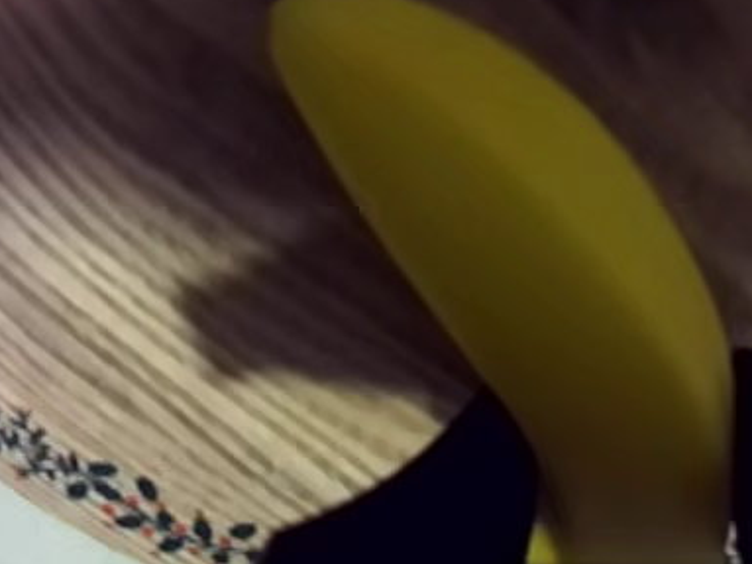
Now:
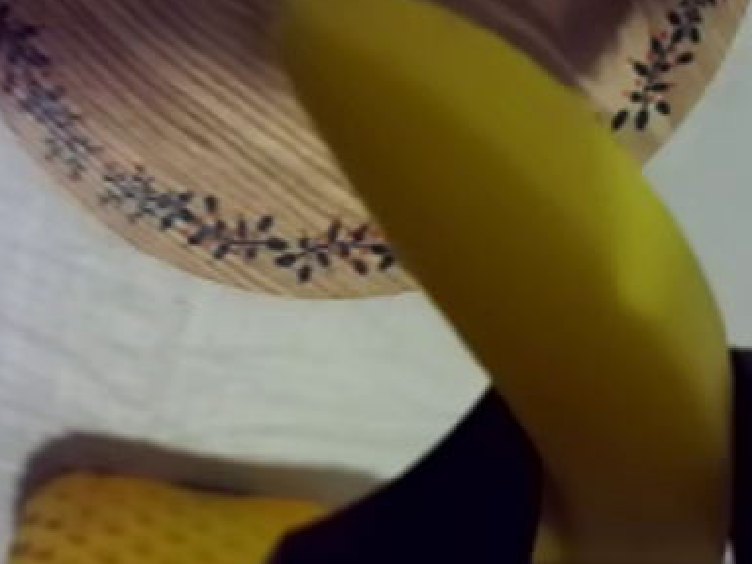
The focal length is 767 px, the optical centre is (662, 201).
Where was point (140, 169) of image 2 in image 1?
[22, 415]
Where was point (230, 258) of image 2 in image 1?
[185, 555]
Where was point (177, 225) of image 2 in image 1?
[94, 498]
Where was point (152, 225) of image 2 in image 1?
[53, 488]
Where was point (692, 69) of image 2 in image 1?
out of view
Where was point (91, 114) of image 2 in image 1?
out of view
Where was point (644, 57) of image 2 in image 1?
out of view
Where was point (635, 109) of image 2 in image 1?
out of view
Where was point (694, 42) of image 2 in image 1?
out of view
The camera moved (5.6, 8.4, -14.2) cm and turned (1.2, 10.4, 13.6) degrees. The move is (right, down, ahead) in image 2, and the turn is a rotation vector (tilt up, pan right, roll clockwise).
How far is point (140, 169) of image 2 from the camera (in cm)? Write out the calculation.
Same point in image 1: (22, 415)
Lens distortion: too large to triangulate
Depth ≈ 22.2 cm
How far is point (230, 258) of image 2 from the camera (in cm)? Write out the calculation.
Same point in image 1: (185, 555)
Lens distortion: too large to triangulate
Depth ≈ 25.0 cm
